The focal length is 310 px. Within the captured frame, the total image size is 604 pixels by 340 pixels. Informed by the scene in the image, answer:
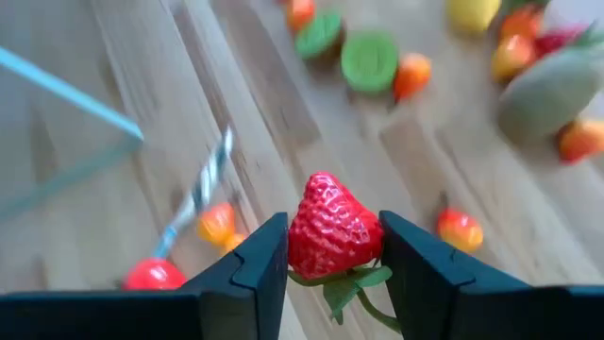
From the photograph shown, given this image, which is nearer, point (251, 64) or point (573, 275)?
point (573, 275)

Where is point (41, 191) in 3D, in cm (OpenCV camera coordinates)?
(-29.0, 2.3, 32.8)

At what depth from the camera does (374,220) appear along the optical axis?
9.5 centimetres

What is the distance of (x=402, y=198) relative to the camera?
259 millimetres

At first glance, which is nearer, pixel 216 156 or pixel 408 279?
pixel 408 279

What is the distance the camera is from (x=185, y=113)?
1.040 feet

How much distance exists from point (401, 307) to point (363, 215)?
0.090 ft

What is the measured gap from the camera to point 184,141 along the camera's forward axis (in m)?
0.31

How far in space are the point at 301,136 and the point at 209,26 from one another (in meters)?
0.17

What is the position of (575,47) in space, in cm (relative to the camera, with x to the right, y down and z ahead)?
(20.5, -9.4, 23.2)

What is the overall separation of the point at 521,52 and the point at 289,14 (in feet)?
0.67

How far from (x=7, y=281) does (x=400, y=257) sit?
41.5 cm

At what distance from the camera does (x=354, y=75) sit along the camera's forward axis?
0.26 meters

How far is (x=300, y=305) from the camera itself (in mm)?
255

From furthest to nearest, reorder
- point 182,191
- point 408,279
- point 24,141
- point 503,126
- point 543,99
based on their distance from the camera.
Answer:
1. point 24,141
2. point 182,191
3. point 503,126
4. point 543,99
5. point 408,279

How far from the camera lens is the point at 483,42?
27.6 cm

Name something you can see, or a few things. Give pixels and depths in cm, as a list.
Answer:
- red strawberry (332, 229): 9.1 cm

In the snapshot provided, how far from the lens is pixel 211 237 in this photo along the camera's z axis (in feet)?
0.85
